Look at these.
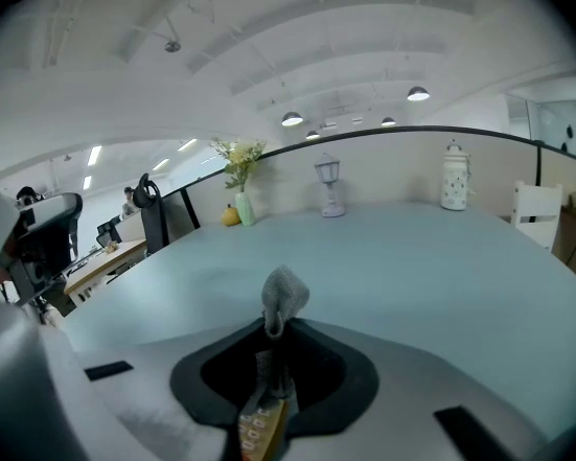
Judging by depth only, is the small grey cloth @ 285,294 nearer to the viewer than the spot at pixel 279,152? yes
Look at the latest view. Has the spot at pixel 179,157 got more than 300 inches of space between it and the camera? no
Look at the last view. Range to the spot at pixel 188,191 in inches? 30.9 inches
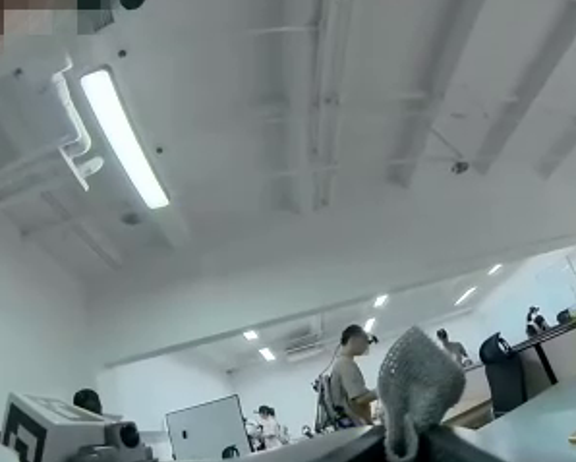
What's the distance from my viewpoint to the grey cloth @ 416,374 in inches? 3.4 inches
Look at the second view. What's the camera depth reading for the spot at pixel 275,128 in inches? 111.1 inches
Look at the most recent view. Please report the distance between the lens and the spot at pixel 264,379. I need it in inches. 227.9 inches
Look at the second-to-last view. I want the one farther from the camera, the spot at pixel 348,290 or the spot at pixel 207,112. the spot at pixel 207,112
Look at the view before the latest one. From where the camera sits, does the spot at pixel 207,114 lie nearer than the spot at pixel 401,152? no
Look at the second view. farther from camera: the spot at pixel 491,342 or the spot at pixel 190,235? the spot at pixel 190,235
